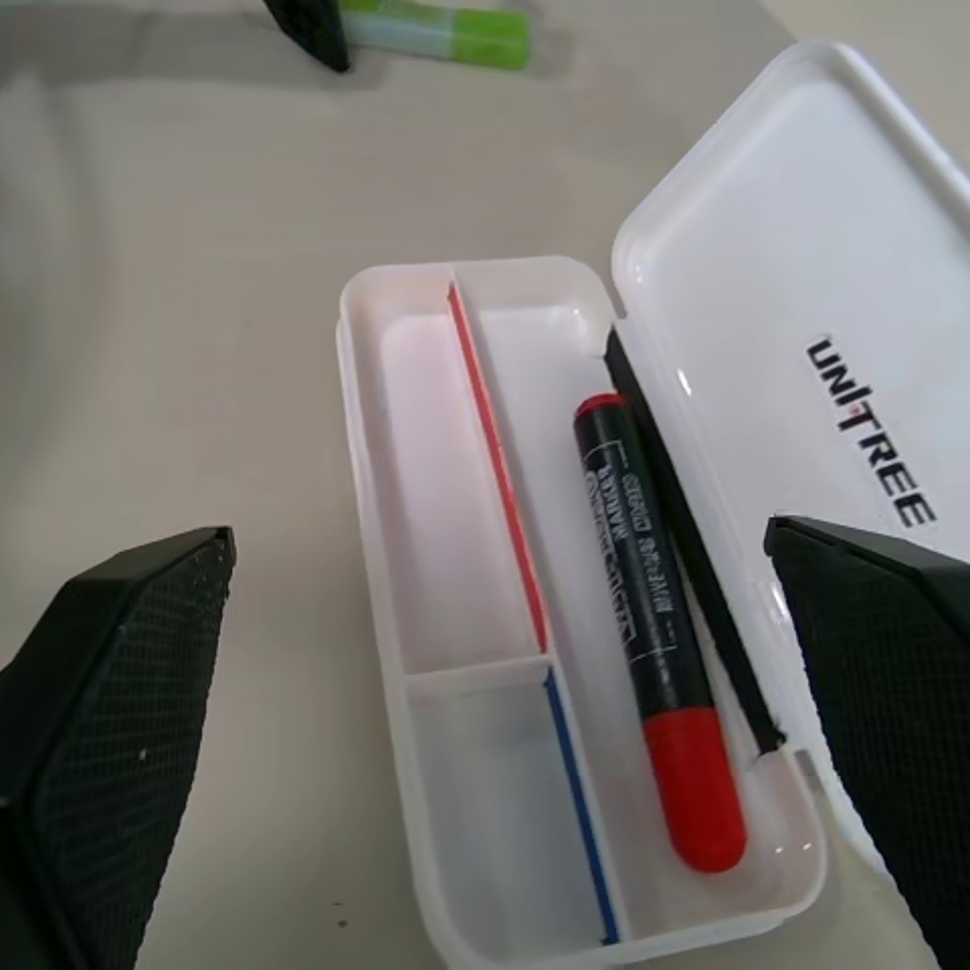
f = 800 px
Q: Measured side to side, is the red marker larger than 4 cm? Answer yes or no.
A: no
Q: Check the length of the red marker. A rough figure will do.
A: ~12 cm
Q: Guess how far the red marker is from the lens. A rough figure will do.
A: ~19 cm
